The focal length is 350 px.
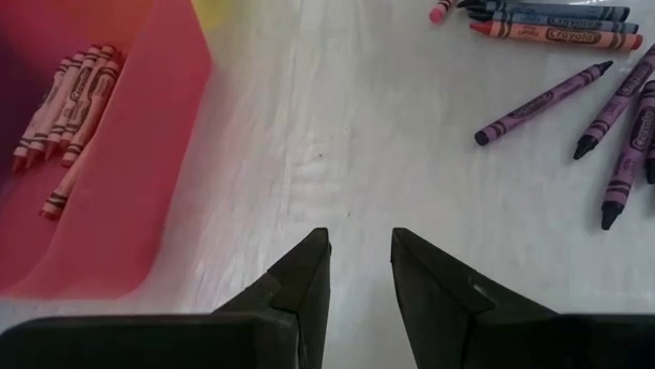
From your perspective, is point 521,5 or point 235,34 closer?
point 521,5

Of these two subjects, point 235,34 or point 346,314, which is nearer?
point 346,314

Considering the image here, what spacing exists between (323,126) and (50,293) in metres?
0.149

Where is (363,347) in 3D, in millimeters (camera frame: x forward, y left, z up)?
(153, -16, -72)

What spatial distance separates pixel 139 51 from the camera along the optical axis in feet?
0.499

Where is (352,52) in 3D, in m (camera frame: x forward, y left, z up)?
(0.231, -0.016, 0.087)

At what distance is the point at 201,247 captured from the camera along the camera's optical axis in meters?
0.182

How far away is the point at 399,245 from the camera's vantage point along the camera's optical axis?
0.311 ft

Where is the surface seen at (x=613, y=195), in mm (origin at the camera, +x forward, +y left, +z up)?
(161, -135, -5)

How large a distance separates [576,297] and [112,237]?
0.205 meters

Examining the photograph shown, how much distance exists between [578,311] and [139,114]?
214mm

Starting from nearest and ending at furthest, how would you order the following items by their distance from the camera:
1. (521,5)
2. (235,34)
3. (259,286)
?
(259,286), (521,5), (235,34)

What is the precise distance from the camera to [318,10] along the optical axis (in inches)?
9.97

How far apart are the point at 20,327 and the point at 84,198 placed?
0.365 ft

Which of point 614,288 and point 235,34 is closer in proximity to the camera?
point 614,288

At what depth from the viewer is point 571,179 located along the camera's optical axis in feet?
0.575

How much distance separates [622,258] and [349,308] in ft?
0.416

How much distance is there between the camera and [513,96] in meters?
0.200

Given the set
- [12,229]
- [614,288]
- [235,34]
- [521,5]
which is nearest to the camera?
[614,288]

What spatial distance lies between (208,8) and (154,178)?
0.522 ft

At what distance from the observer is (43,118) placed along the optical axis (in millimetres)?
218

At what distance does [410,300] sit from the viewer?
0.087 m

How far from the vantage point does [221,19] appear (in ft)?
0.850
